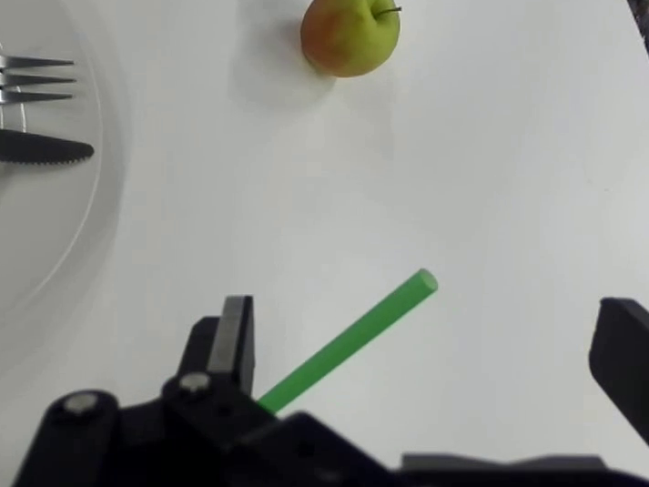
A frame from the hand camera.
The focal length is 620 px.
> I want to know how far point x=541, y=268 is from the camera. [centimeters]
Approximately 63.4 centimeters.
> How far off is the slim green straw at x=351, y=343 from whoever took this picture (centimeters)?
Approximately 19.8 centimeters.
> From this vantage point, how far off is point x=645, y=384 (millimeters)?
Approximately 139 millimeters.
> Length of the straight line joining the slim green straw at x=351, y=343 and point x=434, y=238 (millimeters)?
Approximately 353 millimeters.
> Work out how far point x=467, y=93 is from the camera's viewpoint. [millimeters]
Approximately 599 millimeters.
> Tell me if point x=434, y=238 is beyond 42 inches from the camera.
Nope.
